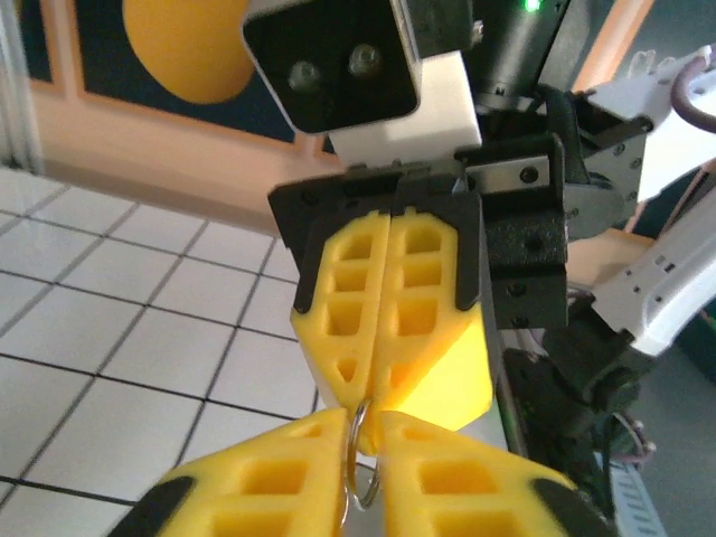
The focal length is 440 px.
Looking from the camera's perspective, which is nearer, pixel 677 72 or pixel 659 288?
pixel 677 72

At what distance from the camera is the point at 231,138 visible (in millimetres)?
656

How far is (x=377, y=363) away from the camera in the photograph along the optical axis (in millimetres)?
104

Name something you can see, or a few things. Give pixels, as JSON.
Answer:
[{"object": "keyring", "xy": [359, 462]}]

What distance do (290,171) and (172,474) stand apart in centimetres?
64.4

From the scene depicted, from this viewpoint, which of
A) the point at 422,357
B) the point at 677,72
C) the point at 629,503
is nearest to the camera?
the point at 422,357

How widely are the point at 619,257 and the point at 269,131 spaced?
596 mm

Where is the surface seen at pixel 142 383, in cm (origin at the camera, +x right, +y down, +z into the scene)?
(-19.6, 10.3, 40.4)

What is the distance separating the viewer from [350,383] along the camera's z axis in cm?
10.2

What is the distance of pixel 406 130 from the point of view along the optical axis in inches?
6.05

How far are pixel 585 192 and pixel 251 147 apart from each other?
54.2cm

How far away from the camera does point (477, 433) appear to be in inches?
17.68

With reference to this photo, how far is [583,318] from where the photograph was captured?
15.99 inches

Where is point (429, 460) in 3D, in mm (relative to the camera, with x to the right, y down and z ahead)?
(12, 30, 70)

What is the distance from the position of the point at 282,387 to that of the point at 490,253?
329mm

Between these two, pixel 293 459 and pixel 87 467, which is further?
pixel 87 467

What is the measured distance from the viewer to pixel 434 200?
0.130 meters

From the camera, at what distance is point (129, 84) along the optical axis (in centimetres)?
62.2
